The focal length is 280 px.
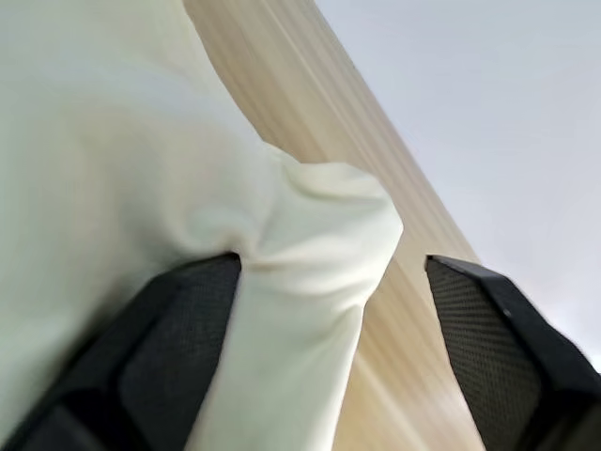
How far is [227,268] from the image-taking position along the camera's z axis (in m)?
0.083

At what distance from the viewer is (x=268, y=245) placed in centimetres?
10.8

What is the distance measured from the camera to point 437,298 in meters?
0.095

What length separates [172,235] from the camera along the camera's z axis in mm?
79

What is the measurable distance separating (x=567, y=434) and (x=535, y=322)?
0.020m

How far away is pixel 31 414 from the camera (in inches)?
1.88

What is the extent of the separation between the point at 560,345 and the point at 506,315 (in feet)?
0.033

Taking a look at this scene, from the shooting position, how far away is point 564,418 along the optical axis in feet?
0.156

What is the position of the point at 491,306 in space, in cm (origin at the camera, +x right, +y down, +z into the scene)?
(4.2, 1.4, 6.4)

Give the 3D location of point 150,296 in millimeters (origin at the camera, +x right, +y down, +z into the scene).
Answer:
(-33, 12, 62)

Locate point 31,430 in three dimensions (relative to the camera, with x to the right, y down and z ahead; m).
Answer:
(-0.042, 0.029, 0.042)

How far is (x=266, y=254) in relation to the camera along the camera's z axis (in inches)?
4.17

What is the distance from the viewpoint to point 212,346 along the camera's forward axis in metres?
0.079

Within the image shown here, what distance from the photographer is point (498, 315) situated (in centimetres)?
6.2

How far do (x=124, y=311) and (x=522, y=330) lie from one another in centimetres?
8.1
